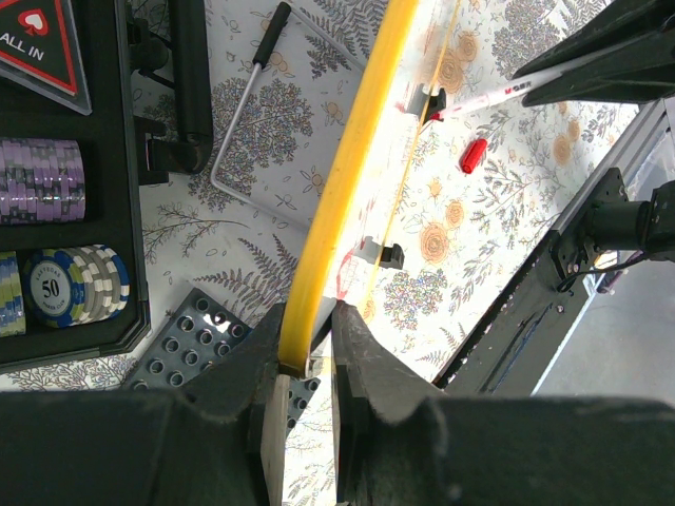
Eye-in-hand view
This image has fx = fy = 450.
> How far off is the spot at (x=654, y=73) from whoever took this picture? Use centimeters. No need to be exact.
24
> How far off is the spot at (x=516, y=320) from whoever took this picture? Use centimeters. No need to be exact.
53
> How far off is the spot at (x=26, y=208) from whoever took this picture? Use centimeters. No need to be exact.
20
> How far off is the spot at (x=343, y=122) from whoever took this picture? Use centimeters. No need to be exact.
38
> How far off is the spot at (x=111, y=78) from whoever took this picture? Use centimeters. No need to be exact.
23
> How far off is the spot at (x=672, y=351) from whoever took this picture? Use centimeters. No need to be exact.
80
